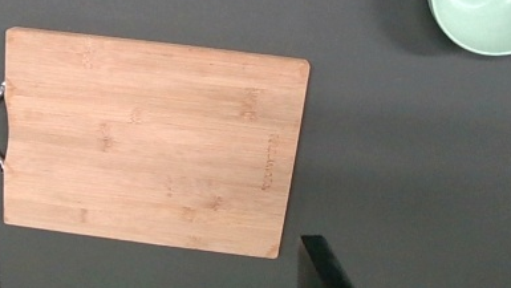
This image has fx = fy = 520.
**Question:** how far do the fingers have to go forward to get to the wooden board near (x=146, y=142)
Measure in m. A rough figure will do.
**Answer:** 0.41

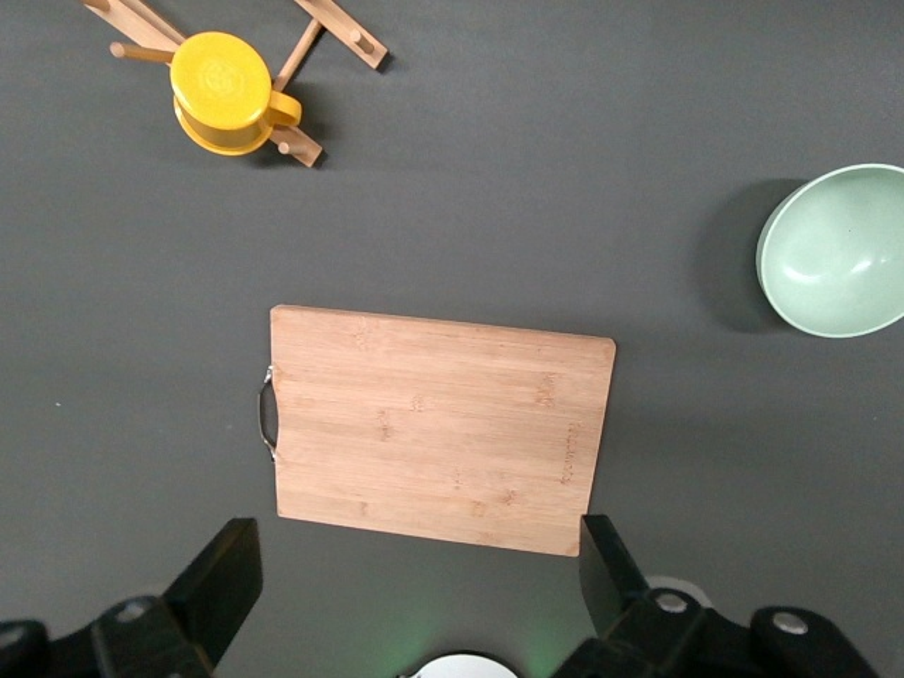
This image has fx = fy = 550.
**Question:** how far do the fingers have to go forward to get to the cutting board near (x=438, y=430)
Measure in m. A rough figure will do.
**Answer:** 0.38

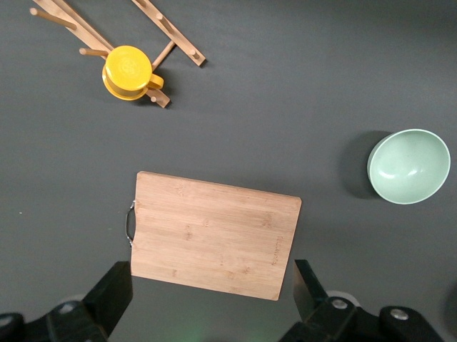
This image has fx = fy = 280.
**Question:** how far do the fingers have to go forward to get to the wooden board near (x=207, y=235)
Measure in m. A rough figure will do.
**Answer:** 0.40

